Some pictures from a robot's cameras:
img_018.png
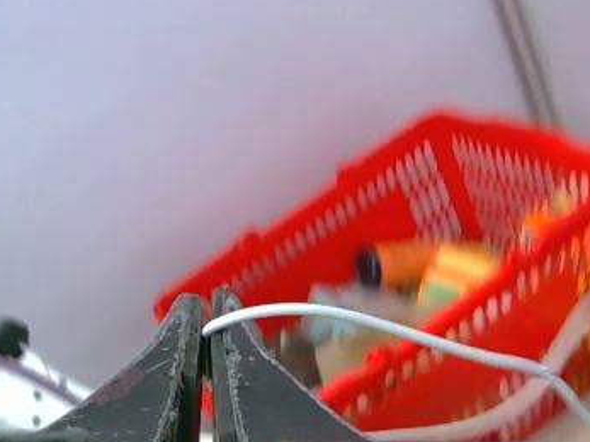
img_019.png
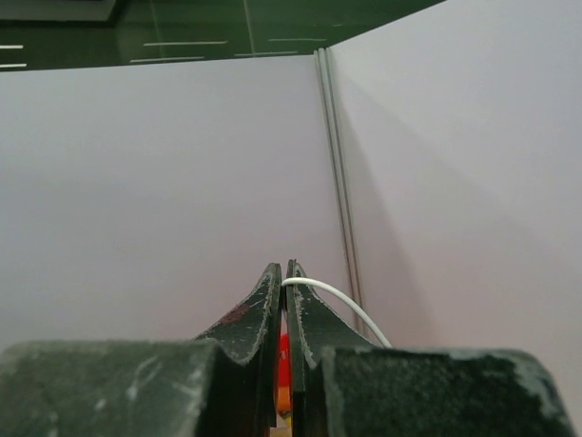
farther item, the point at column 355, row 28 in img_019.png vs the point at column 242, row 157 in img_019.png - the point at column 355, row 28 in img_019.png
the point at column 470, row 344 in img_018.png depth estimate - 61 centimeters
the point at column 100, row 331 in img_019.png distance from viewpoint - 78 centimeters
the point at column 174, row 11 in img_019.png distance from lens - 265 centimeters
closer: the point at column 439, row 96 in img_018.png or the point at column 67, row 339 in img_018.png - the point at column 67, row 339 in img_018.png
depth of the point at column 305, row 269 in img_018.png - 85 centimeters
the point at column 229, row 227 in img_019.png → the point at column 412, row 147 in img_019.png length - 47 centimeters
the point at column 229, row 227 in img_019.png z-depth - 92 centimeters
